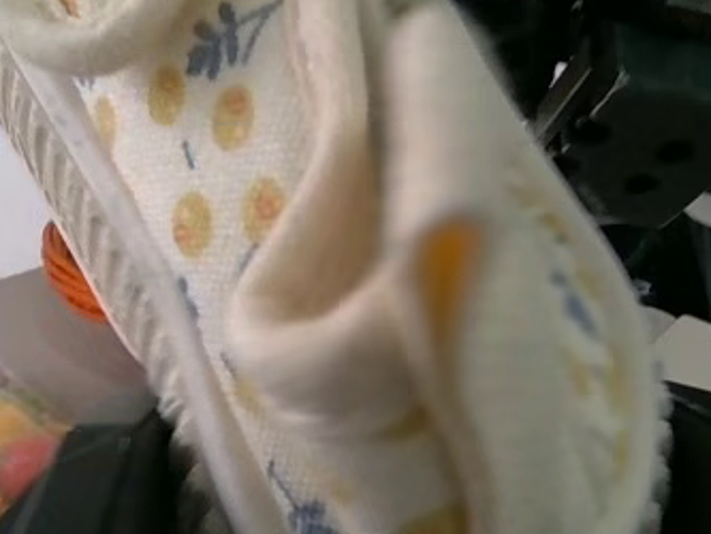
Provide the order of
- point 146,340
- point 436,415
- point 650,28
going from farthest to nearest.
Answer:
point 650,28
point 146,340
point 436,415

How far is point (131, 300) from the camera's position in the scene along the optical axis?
0.292 ft

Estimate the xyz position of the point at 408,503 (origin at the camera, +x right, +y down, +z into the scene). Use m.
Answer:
(0.004, 0.019, 0.065)

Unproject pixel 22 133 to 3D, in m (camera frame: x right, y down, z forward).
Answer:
(-0.040, -0.016, 0.103)

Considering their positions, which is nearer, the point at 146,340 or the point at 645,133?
the point at 146,340

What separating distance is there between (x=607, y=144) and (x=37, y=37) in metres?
0.074

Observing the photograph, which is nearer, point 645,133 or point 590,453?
point 590,453

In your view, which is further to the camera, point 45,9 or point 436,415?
point 45,9

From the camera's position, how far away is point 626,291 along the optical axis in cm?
7.5

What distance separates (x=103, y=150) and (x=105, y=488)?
0.127 ft

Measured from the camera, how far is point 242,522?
2.91 inches

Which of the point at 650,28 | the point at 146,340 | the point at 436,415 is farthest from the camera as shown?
the point at 650,28

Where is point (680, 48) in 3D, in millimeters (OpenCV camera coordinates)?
(42, -28, 114)

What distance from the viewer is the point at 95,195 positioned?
3.65 inches

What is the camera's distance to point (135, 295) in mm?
88

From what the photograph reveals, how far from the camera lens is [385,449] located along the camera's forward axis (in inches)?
2.52

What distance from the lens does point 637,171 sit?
0.405ft

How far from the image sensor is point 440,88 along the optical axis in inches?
2.65

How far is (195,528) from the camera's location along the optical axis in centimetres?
8.1

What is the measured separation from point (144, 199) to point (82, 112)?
1.5cm

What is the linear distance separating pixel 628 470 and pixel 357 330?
0.097 ft

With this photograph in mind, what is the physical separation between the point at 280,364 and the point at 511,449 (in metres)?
0.019
